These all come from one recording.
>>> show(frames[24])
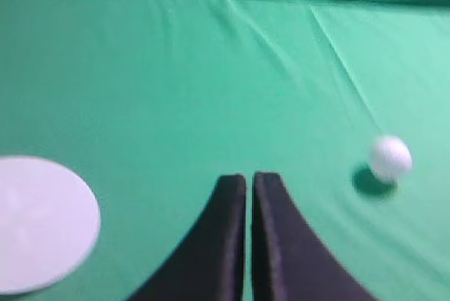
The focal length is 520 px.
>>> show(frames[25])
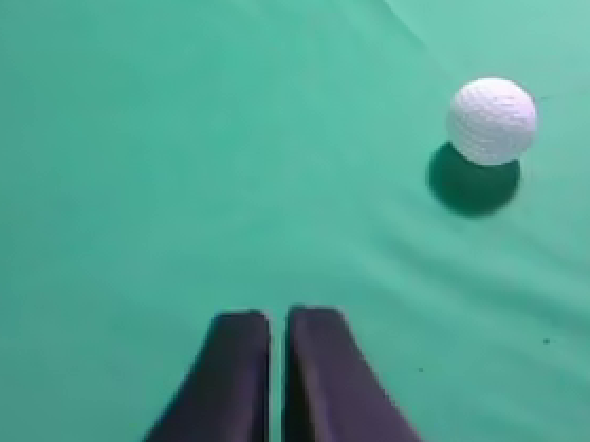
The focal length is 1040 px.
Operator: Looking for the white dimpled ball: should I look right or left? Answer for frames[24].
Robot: right
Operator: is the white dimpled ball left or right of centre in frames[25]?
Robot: right
